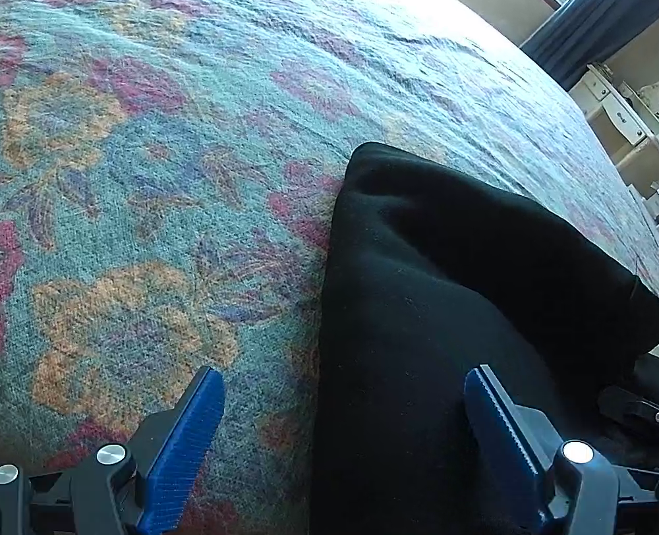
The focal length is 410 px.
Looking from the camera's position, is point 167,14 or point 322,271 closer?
point 322,271

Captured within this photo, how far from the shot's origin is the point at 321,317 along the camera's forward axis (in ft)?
0.555

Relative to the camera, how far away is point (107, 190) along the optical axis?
6.16 inches

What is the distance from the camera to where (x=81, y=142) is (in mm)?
162

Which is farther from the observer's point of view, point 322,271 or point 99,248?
point 322,271

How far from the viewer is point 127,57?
209 mm

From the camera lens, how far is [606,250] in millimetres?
498

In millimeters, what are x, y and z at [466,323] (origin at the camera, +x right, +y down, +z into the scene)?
(62, 26, 174)

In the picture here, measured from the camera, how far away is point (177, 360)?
0.136 metres

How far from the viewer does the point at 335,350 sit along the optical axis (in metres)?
0.150

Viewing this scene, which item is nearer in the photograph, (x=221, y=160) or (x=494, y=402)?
(x=494, y=402)

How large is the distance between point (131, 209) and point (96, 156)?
0.122 ft

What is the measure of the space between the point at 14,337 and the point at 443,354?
16.2 cm

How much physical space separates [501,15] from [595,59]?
0.849 meters

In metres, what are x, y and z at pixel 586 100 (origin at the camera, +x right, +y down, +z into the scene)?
(1.889, -1.244, 2.347)

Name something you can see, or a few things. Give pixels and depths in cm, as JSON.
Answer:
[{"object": "floral bedspread", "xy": [80, 143], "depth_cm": 16.1}]

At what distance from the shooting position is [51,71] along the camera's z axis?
172 mm

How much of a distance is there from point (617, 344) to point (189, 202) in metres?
0.243
